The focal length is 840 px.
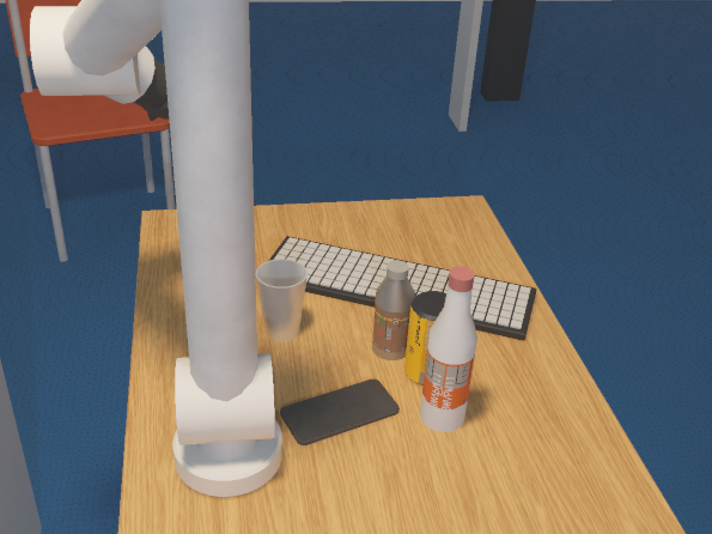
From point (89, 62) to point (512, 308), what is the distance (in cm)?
72.0

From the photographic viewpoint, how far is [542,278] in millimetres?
2916

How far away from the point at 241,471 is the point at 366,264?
49.7 centimetres

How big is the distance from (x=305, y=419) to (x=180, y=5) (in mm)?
581

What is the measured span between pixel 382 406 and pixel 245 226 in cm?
39.2

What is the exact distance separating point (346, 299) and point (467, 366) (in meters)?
0.327

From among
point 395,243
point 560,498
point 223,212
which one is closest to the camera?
point 223,212

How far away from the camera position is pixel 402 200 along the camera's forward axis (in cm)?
160.8

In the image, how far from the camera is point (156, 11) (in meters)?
0.778

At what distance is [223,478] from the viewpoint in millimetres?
977

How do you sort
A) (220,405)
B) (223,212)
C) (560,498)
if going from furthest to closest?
(560,498), (220,405), (223,212)

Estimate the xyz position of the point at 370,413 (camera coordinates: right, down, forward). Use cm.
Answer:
(1.9, 19.3, 111.2)

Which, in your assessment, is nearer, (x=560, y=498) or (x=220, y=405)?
(x=220, y=405)

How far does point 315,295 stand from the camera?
1.340 meters

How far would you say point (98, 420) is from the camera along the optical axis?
7.394ft

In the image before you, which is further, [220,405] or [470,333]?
[470,333]

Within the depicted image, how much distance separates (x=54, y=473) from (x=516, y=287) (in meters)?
1.341

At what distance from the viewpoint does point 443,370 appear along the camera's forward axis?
3.429 feet

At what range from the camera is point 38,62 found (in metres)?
0.934

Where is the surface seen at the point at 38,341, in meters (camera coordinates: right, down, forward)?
(-0.945, 0.223, 2.512)

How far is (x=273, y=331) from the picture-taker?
4.026 ft

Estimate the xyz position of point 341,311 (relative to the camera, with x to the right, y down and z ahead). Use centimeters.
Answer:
(-2.2, 7.0, 130.7)
